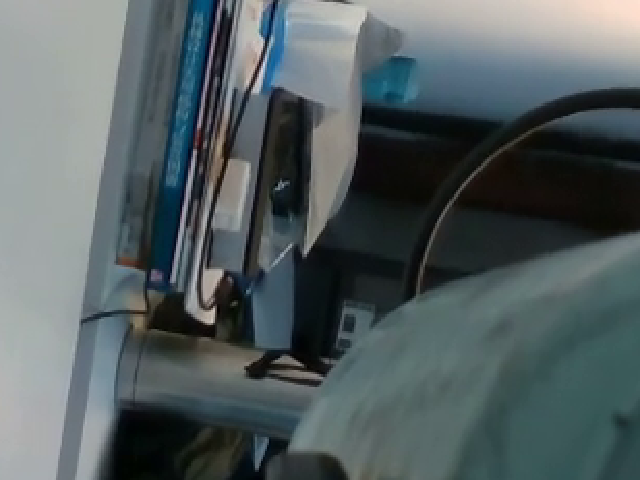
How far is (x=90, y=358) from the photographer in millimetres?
717

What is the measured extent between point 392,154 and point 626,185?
0.854ft

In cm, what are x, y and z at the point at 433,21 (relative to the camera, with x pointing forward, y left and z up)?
(100.9, -9.1, 17.6)

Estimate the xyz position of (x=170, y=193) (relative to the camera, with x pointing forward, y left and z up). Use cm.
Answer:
(72.4, 8.8, 2.7)

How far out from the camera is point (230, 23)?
0.769 meters

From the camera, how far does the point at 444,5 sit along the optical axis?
0.953 m

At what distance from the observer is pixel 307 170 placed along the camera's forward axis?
93.9 cm

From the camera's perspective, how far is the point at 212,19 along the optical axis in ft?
2.439

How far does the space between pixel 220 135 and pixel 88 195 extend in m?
0.116

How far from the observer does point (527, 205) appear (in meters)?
1.402

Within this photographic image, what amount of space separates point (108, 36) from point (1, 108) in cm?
14.4

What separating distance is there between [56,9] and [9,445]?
0.220m

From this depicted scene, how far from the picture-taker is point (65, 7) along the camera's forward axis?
613 mm

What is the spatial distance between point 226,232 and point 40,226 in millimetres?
182

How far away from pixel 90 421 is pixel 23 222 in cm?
17.9

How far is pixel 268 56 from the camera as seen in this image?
0.868m

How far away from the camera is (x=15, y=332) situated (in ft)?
1.977

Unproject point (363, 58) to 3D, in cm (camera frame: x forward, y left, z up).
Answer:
(101.7, -3.5, 14.8)
